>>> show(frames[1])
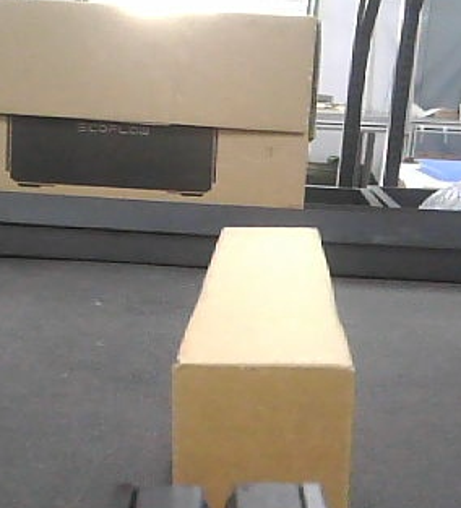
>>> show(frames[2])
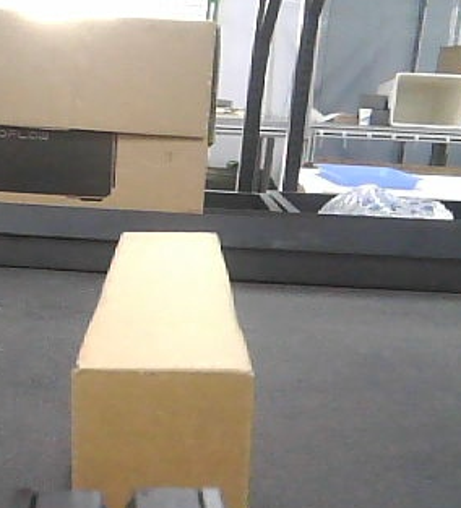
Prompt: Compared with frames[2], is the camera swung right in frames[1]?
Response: no

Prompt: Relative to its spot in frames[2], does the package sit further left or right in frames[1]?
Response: right

